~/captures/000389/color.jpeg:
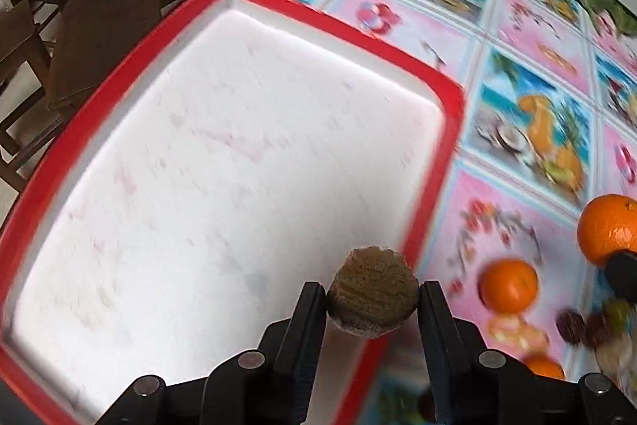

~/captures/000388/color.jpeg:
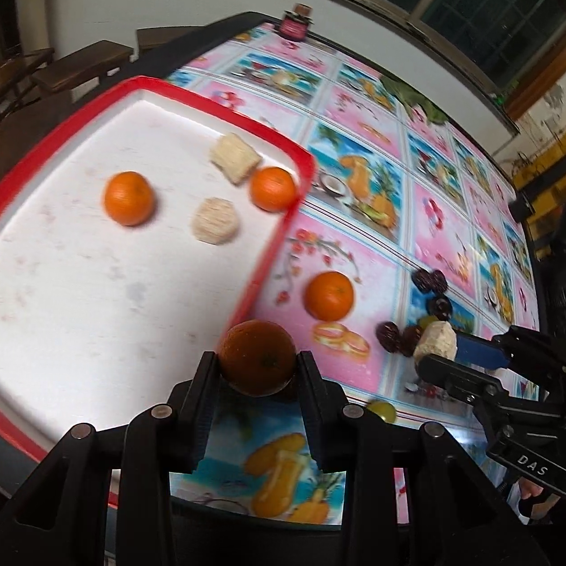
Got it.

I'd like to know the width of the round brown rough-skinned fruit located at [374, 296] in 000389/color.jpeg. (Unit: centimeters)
2.9 cm
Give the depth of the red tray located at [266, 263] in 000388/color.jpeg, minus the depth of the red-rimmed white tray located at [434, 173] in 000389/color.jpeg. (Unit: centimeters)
-4.3 cm
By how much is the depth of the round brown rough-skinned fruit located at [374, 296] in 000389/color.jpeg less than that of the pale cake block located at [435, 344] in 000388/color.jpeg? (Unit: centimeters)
2.0 cm
